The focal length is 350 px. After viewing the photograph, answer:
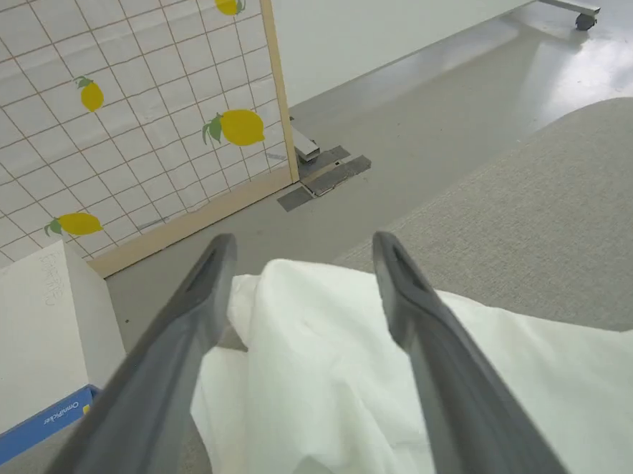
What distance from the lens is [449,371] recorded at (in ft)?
0.222

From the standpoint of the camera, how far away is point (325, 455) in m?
0.175

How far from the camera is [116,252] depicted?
67.3 cm

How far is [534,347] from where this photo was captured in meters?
0.213

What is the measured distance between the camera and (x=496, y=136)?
90.0 cm

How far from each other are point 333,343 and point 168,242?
24.22 inches

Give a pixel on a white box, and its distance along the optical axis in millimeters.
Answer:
[6,332], 486 millimeters

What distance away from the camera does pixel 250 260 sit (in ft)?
2.359

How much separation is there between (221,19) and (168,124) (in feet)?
0.611

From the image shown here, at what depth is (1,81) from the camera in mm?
400

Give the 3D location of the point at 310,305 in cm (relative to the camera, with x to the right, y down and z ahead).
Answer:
(-0.4, 4.3, 22.7)

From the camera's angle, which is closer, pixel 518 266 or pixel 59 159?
pixel 518 266

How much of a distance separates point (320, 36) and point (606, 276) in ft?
2.680

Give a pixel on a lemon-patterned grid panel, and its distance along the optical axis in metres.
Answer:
[13,118], 0.433 metres

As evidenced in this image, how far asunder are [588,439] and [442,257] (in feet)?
0.425

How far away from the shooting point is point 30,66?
408 millimetres

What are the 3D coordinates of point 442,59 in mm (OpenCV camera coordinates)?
(417, -590, 1160)

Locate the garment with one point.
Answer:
[335, 375]
